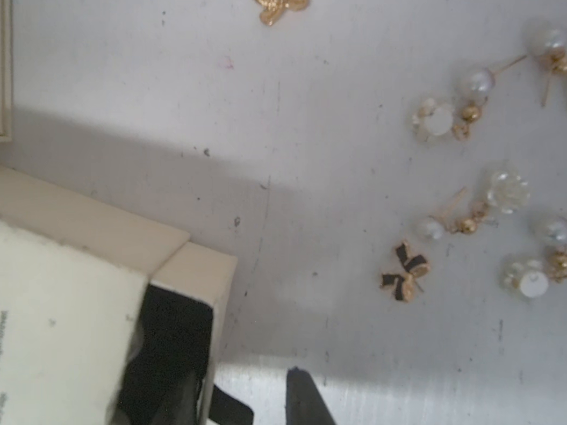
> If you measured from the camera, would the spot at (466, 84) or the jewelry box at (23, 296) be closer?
jewelry box at (23, 296)
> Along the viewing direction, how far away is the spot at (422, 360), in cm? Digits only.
12.6
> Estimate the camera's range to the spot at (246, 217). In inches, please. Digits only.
4.5
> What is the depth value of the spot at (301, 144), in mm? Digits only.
111
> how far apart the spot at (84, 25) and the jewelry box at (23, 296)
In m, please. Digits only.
0.076
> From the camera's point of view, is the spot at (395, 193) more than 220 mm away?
no
